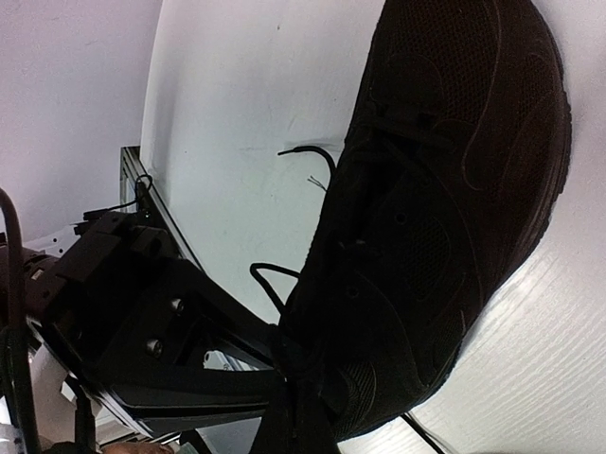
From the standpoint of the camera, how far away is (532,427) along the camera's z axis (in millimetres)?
143

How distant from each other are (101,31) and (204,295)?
534mm

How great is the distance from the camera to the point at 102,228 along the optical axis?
0.117 m

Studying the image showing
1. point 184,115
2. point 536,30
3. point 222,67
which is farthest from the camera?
point 184,115

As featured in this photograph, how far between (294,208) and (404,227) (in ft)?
0.561

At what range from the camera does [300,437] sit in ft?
0.202

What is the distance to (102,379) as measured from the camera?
91 millimetres

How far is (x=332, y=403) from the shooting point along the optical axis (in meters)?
0.131

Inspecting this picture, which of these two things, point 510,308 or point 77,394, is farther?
point 510,308

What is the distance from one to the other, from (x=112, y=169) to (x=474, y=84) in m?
0.683

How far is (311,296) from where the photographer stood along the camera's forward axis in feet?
0.398

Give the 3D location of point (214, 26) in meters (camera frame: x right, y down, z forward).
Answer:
(-0.094, -0.232, 0.318)

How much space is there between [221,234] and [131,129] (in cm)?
36.5

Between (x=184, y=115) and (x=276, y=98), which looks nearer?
(x=276, y=98)

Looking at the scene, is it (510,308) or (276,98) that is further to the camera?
(276,98)

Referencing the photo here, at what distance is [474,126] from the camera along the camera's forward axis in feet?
0.316

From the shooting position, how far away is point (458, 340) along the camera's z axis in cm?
13.6

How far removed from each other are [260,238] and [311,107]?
0.467 feet

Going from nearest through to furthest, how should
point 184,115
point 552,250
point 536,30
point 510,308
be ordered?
point 536,30
point 552,250
point 510,308
point 184,115

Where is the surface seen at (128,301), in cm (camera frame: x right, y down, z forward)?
(-6.7, 2.9, 11.7)

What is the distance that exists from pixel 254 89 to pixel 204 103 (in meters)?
0.107

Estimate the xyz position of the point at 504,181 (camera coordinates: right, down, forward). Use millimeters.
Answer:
(75, -17, 101)

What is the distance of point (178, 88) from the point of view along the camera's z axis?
1.354ft
